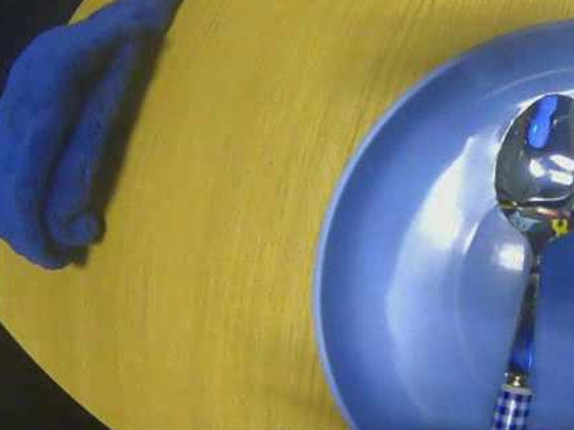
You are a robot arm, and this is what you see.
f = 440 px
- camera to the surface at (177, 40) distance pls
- The photo places the surface at (177, 40) at a depth of 252 mm.
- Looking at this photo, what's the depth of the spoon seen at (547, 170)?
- The spoon seen at (547, 170) appears at a camera distance of 116 mm.
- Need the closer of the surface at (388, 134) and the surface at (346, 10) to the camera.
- Of the surface at (388, 134) and the surface at (346, 10), the lower depth value goes to the surface at (388, 134).
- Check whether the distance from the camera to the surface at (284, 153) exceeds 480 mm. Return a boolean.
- false
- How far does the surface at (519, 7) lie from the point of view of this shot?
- The estimated depth of the surface at (519, 7) from the camera is 148 mm.
